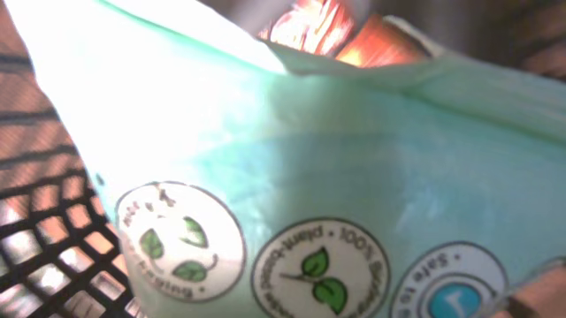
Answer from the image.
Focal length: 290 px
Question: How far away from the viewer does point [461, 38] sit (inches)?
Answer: 9.0 in

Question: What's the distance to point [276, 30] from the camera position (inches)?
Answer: 9.5 in

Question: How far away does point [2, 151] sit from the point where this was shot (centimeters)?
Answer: 24.3 cm

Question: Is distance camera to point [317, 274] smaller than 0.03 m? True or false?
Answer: false

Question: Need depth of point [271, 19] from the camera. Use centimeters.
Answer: 24.0 cm

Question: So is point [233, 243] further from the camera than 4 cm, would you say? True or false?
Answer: true

